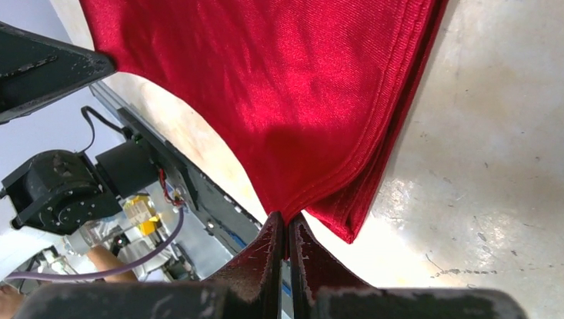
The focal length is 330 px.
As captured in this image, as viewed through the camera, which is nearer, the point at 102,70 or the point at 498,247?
the point at 498,247

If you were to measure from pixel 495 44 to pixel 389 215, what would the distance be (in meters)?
0.079

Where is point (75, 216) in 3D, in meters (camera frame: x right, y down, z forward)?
(-0.228, 0.063, 0.374)

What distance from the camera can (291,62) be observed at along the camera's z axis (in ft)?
0.438

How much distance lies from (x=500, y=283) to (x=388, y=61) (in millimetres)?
82

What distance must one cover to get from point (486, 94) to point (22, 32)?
281 millimetres

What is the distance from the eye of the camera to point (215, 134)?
251mm

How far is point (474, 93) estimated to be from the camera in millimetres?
83

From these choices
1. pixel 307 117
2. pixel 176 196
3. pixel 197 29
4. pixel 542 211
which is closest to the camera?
pixel 542 211

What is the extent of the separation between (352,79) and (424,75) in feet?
0.087

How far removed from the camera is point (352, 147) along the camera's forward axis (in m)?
0.127

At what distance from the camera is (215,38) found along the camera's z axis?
0.169 meters

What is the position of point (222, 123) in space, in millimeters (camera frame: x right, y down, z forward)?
(-36, -22, 209)

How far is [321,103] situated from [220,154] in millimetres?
149

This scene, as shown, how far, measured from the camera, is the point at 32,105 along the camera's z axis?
0.777 ft

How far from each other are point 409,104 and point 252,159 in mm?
107

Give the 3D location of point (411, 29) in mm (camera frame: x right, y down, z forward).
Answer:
(34, -34, 86)

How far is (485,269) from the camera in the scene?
4.26 inches

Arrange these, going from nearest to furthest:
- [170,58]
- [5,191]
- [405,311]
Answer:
[405,311] → [170,58] → [5,191]

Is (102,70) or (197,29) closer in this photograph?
(197,29)

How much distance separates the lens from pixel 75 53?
0.246 m

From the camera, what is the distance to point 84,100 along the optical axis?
0.656 metres

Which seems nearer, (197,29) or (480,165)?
(480,165)
